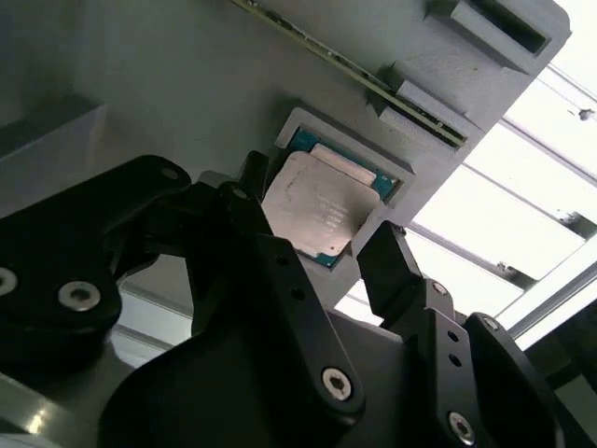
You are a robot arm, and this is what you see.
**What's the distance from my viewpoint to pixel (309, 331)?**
7.1 cm.

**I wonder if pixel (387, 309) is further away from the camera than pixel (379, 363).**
Yes.

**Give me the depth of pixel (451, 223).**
18.3 cm.

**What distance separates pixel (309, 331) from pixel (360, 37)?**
11.2 cm.

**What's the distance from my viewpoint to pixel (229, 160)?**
16.4 cm.

